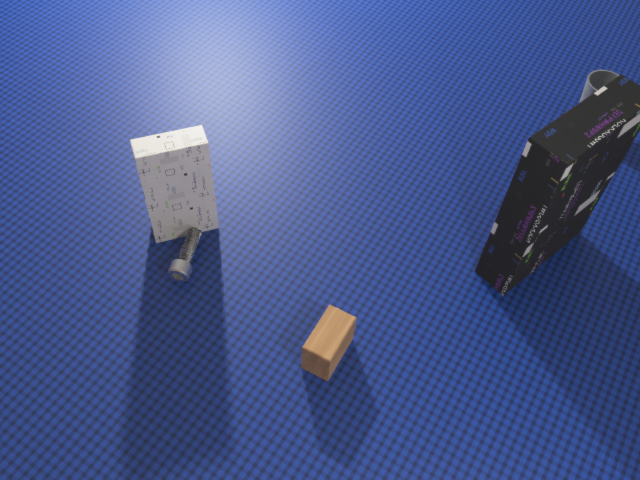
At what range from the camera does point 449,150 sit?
1134mm

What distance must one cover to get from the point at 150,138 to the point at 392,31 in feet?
2.148

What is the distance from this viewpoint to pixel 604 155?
82.4 cm

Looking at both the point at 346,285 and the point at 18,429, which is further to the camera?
the point at 346,285

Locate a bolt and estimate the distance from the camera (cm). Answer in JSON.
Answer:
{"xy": [185, 256], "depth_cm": 94.7}

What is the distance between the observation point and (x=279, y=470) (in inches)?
31.29

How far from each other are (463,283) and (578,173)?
9.70 inches

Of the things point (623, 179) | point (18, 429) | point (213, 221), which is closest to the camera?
point (18, 429)

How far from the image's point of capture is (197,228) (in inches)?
38.55

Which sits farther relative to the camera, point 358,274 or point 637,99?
point 358,274

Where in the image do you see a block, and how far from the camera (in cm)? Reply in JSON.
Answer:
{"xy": [328, 342], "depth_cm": 83.6}

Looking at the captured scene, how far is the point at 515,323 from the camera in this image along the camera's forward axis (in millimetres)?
933

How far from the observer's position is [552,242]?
94.8cm

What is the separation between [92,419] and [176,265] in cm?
23.0

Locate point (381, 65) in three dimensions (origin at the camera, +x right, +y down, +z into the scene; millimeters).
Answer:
(117, -332, 1263)

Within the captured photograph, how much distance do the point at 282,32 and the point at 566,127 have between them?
2.307 ft

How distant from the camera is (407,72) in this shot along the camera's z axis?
1.254m

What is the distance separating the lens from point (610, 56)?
1.312 meters

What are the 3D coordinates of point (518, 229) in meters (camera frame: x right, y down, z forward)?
(0.257, -0.014, 0.860)
